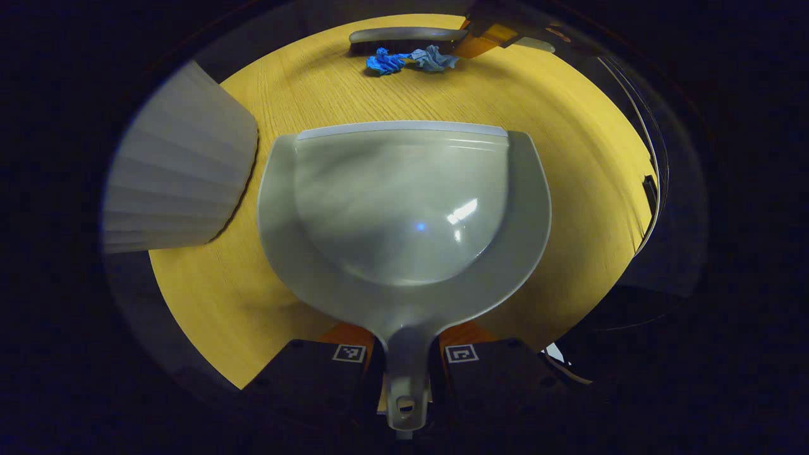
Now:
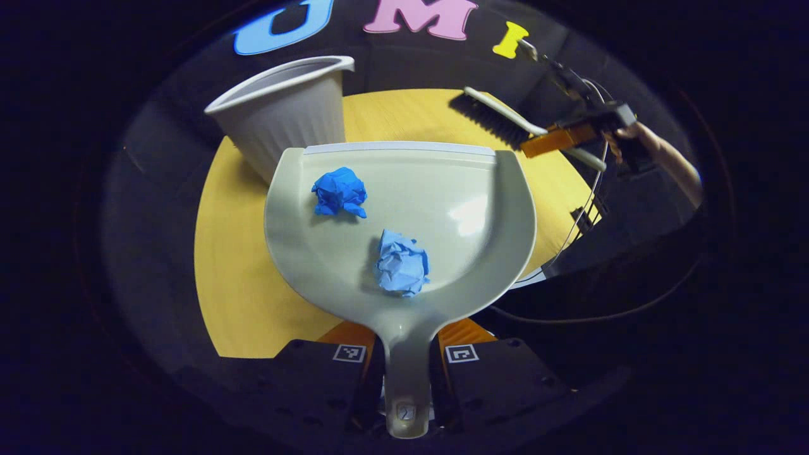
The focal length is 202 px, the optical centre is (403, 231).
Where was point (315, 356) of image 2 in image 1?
on the gripper
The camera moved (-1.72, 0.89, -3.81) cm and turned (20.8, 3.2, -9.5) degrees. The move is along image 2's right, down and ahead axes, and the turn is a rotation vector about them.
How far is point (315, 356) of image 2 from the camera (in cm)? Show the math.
In image 1: it moves with the camera, so can't triangulate
Depth: about 6.6 cm
